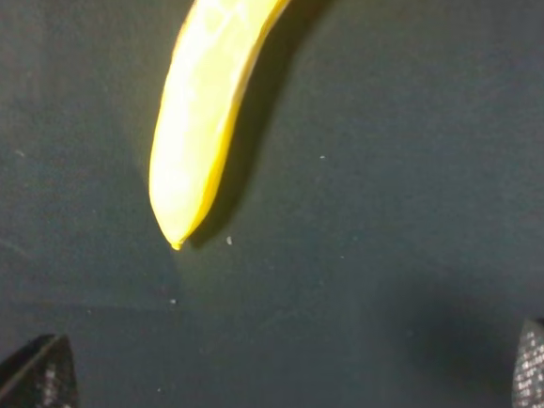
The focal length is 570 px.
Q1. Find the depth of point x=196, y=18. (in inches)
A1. About 9.5 inches

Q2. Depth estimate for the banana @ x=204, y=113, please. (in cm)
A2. About 24.4 centimetres

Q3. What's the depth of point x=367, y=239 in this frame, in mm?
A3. About 276 millimetres

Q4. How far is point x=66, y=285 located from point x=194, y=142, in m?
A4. About 0.104 metres

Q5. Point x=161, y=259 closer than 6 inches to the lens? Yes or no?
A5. No

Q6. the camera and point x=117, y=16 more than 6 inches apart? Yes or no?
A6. Yes

